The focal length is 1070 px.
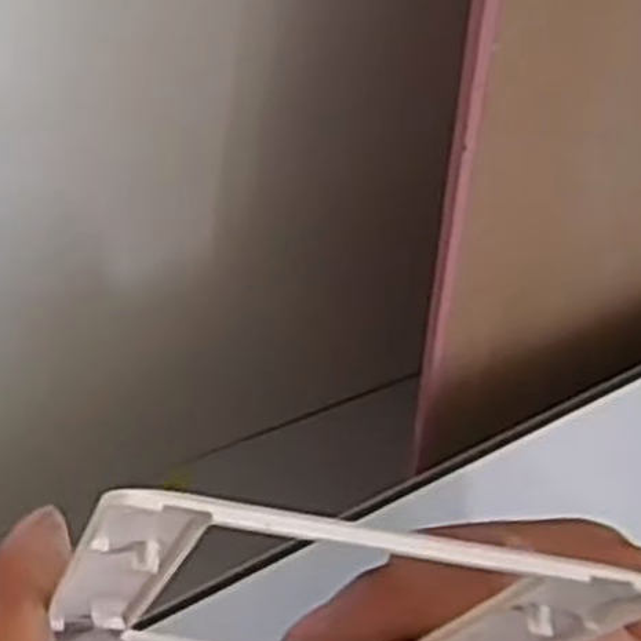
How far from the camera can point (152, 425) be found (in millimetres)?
870

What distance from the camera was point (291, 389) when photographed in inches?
35.03

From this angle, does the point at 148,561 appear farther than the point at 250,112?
No

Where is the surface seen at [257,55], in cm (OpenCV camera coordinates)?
(-2.8, -11.7, 47.0)

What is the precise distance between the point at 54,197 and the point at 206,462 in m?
0.448

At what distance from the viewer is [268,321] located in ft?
2.819

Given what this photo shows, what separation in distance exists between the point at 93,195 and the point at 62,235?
34 millimetres

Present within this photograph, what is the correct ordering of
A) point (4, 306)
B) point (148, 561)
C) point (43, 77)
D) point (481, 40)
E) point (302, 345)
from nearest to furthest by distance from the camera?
point (148, 561) < point (481, 40) < point (43, 77) < point (4, 306) < point (302, 345)

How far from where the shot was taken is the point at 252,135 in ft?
1.718

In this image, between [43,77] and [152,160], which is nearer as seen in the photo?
[43,77]

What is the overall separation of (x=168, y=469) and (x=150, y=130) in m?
0.463

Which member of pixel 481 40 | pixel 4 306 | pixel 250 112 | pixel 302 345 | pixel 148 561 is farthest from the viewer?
pixel 302 345

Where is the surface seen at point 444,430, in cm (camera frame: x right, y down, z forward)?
(6.6, 6.0, 60.2)

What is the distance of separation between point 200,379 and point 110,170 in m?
0.390

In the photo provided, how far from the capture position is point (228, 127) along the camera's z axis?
50.7 cm

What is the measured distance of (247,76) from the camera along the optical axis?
47.8 centimetres

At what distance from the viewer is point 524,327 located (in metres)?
0.581

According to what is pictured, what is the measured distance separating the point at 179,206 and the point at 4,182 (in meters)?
0.101

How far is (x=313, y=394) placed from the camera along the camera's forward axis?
0.896 meters

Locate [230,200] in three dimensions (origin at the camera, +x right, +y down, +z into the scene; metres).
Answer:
(-0.048, -0.064, 0.566)

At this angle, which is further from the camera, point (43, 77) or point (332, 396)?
point (332, 396)

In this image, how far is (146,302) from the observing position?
63.8cm
